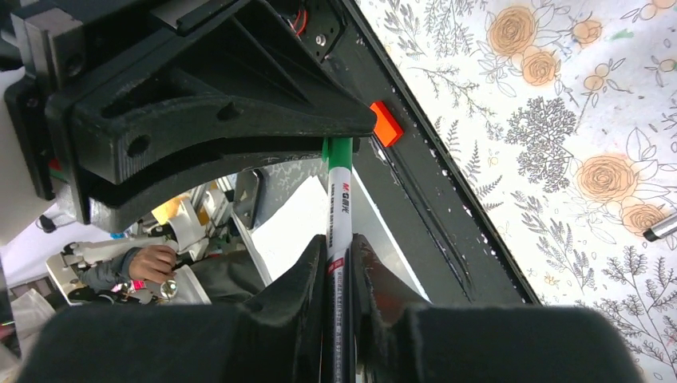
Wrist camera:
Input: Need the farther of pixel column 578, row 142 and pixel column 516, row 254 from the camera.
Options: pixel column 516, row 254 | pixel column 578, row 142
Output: pixel column 516, row 254
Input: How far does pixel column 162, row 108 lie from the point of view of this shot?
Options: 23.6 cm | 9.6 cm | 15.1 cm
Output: 9.6 cm
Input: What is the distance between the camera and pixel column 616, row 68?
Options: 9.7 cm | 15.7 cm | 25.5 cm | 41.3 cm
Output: 25.5 cm
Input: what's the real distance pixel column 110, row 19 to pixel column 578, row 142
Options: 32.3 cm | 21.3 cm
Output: 32.3 cm
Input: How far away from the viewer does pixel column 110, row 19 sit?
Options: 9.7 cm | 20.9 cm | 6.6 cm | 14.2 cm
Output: 9.7 cm
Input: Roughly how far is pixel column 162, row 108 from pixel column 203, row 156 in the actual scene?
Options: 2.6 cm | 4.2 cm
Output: 4.2 cm
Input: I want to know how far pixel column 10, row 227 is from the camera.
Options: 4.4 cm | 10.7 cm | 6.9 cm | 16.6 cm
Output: 10.7 cm
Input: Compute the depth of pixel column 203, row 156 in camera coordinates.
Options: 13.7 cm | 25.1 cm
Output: 13.7 cm
